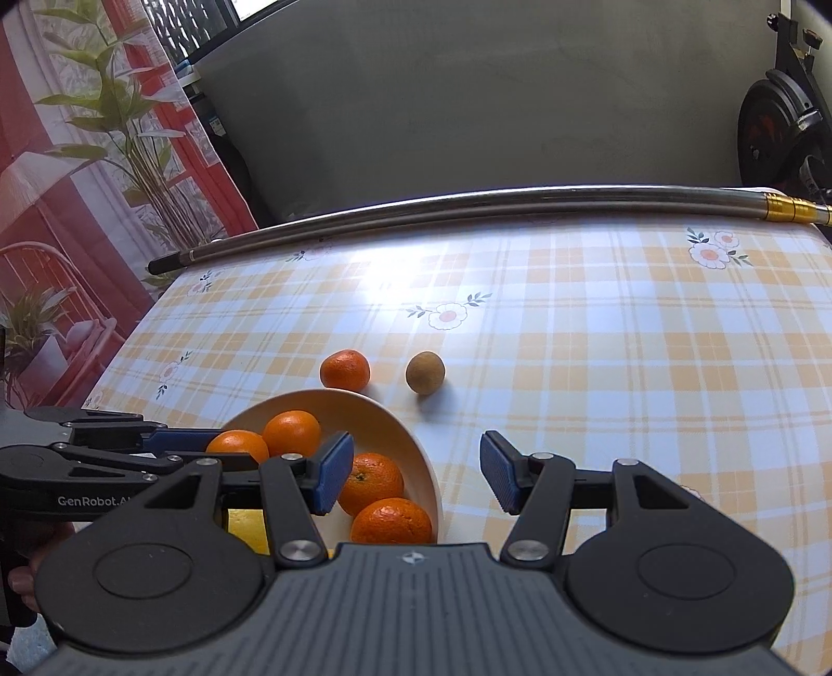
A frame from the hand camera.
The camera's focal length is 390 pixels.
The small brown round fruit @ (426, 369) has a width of 2.6 centimetres.
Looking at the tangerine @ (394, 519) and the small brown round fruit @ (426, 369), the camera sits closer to the tangerine.
